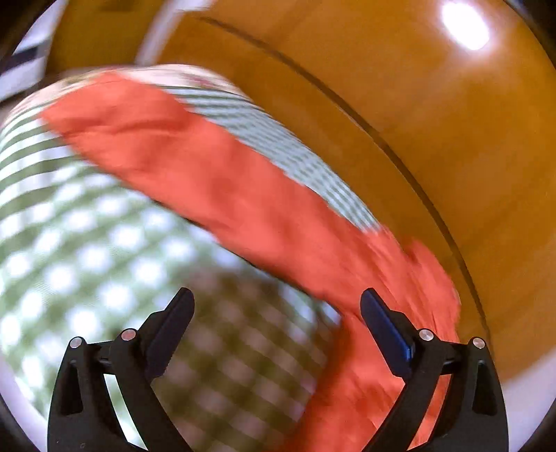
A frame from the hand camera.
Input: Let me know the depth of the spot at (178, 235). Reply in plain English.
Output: 14.2 centimeters from the camera.
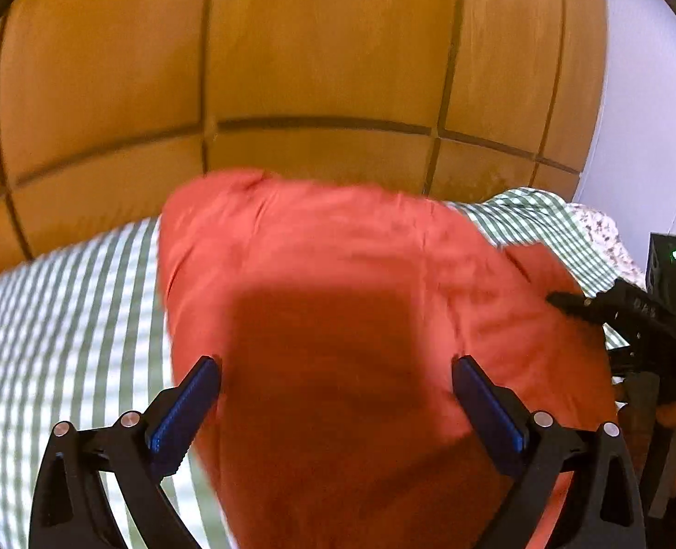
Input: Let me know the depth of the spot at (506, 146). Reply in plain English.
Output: 54.4 centimeters from the camera.
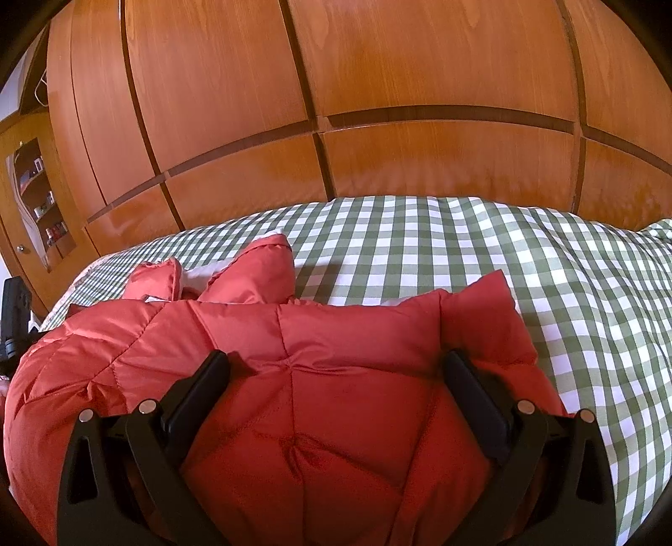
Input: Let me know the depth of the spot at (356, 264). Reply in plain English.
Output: 29.0 centimeters from the camera.
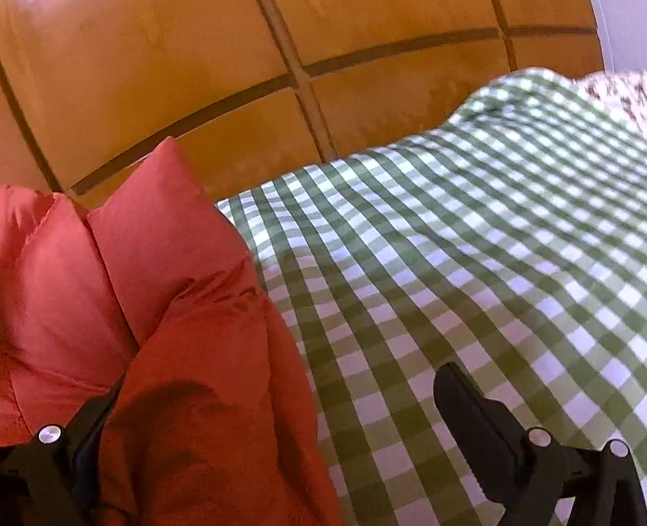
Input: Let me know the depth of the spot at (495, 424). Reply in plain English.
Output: 7.3 centimeters from the camera.
